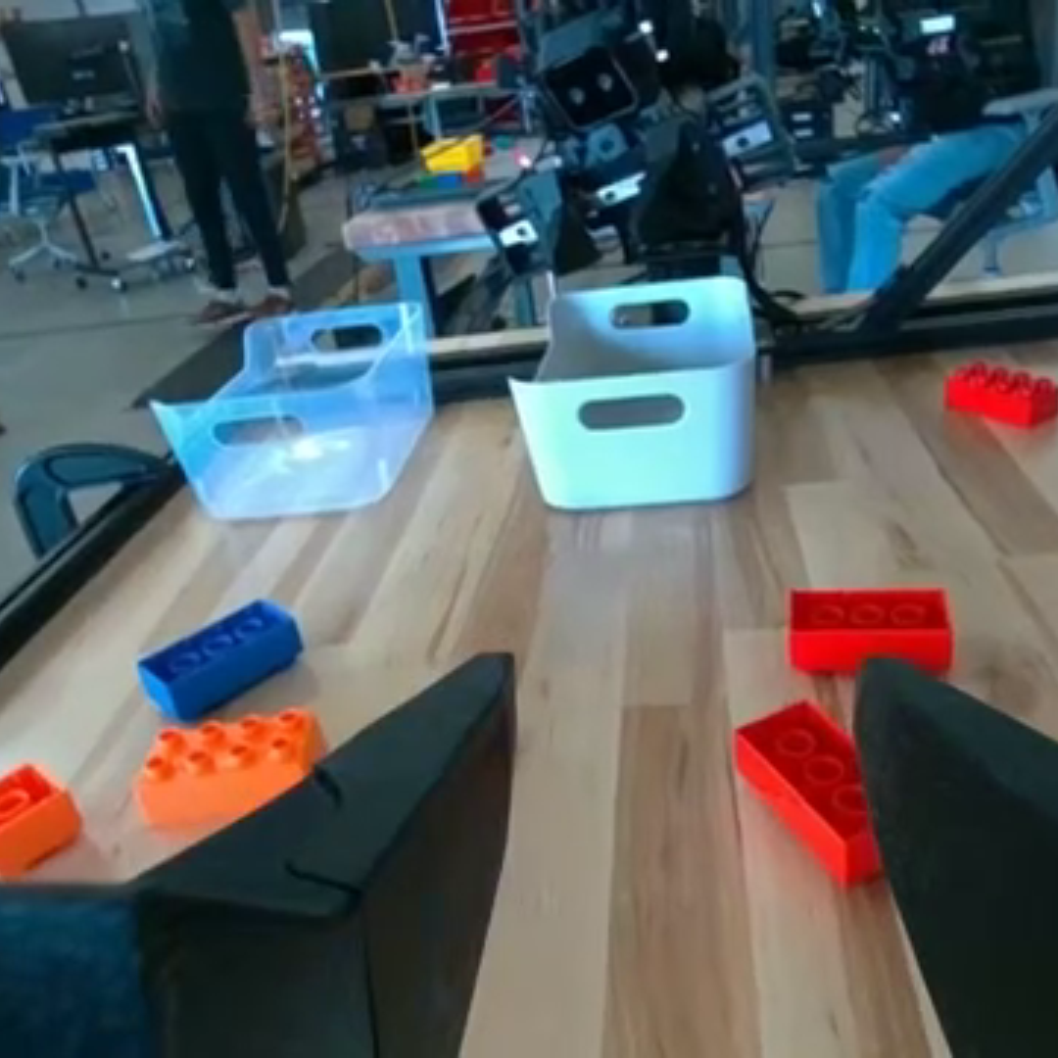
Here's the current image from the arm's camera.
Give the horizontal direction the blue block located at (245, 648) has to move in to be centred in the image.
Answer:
right
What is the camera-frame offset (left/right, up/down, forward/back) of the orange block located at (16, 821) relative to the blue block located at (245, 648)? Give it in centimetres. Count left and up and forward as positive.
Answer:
(+5.0, -5.3, -8.7)
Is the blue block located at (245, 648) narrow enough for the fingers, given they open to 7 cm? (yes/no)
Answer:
yes
